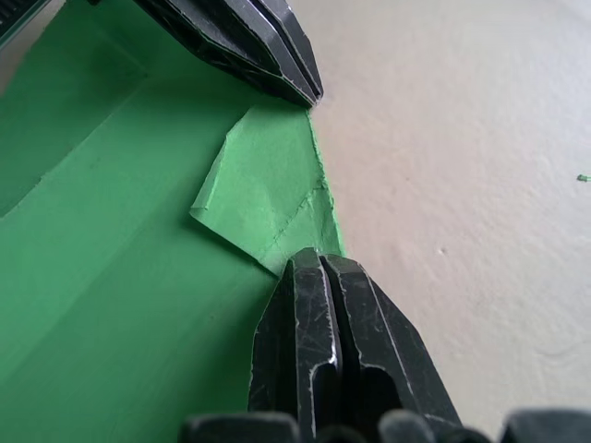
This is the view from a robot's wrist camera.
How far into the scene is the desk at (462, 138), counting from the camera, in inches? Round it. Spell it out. Five inches
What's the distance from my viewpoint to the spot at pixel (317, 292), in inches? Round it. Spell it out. Three inches
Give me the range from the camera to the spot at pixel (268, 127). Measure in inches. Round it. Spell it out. Five inches
